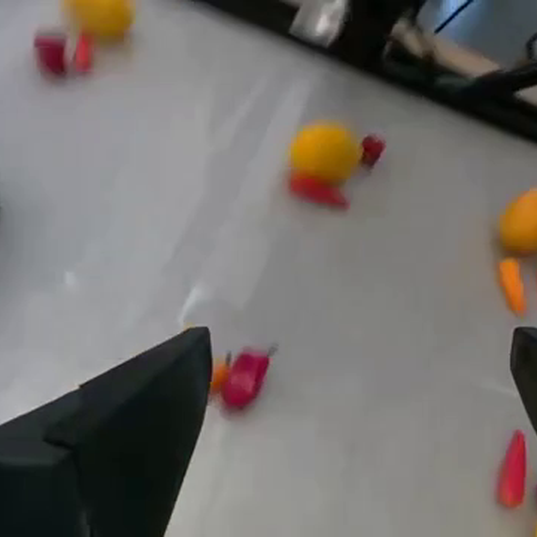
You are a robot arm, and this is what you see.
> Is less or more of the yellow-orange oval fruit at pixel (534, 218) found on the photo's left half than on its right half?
Less.
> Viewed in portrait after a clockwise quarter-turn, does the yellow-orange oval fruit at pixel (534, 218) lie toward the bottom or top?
Bottom.
